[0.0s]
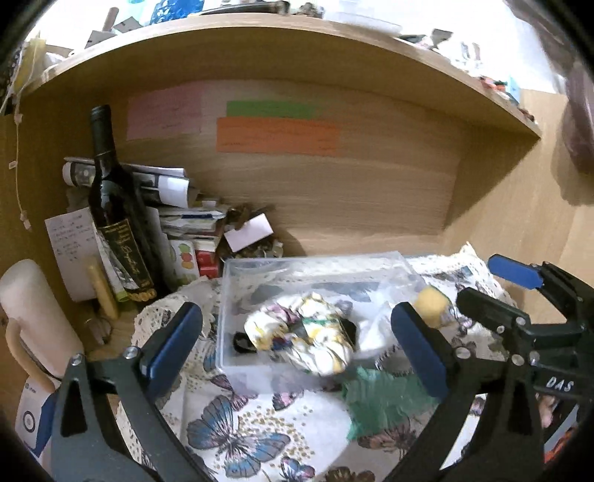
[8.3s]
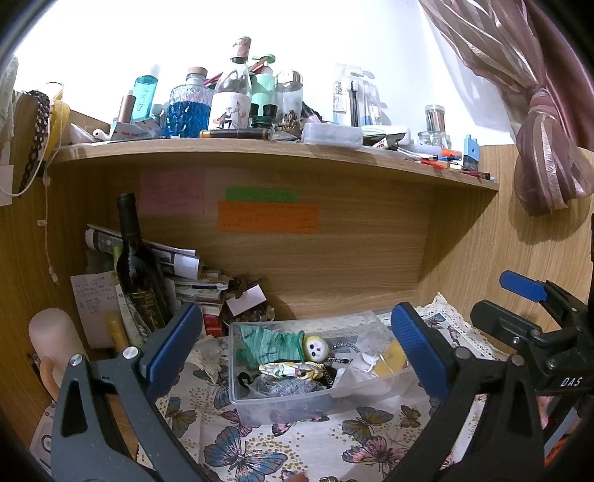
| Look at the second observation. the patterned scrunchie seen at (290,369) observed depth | 24.3 centimeters |
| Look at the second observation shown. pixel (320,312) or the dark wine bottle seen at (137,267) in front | The dark wine bottle seen at (137,267) |
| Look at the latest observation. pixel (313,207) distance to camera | 47.4 centimeters |
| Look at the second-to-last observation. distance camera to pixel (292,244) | 45.5 centimeters |
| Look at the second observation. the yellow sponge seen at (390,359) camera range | 26.9 centimeters |
